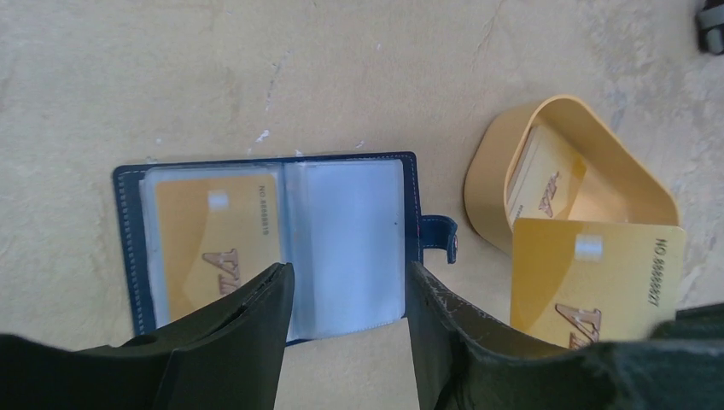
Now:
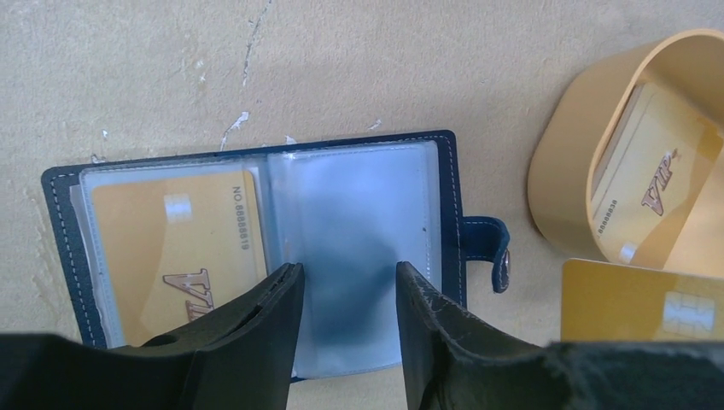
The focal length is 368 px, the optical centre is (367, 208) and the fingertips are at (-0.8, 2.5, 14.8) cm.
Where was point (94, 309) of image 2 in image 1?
[145, 280]
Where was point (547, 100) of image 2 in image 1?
[476, 133]
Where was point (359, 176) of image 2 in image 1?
[348, 183]
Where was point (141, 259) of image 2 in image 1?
[187, 240]
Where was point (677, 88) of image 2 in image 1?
[557, 130]
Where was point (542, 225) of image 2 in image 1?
[474, 222]
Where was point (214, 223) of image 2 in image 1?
[244, 213]
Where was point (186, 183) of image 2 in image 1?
[225, 181]
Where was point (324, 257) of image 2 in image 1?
[324, 242]
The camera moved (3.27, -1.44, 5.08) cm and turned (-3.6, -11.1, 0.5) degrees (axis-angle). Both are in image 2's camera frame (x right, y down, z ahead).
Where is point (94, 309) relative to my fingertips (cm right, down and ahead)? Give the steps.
Match in image 1: (145, 280)
Lens distortion: small
With the camera's turn undone = (145, 280) rotated by (3.6, 11.1, -0.5) degrees = (235, 252)
Parallax in x = 235 - 94 = 141 px
Pixels from centre = 235 - 367 = -132 px
Depth = (focal length * move right - pixels from centre * move ahead) / parallax = (368 * 3.27 - (-132) * 5.08) / 141 = (1203.36 - (-670.56)) / 141 = 1873.92 / 141 = 13.3 cm
Right of the camera = (x - centre x) * depth / focal length = (94 - 367) * 13.3 / 368 = -9.9 cm
Down from the camera = (y - centre y) * depth / focal length = (309 - 208) * 13.3 / 368 = 3.7 cm
From the fingertips = (right, down, depth) - fingertips = (-9.9, 3.7, 13.3) - (-0.8, 2.5, 14.8) = (-9.1, 1.2, -1.5) cm
Between the fingers? no
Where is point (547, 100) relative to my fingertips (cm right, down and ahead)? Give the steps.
Match in image 1: (476, 133)
Lens distortion: small, but there's too little parallax to triangulate reliably
Depth ≈ 17.6 cm
Right of the camera = (x - centre x) * depth / focal length = (547 - 367) * 17.6 / 368 = 8.6 cm
Down from the camera = (y - centre y) * depth / focal length = (100 - 208) * 17.6 / 368 = -5.2 cm
From the fingertips = (right, down, depth) - fingertips = (8.6, -5.2, 17.6) - (-0.8, 2.5, 14.8) = (9.4, -7.7, 2.8) cm
Between the fingers? no
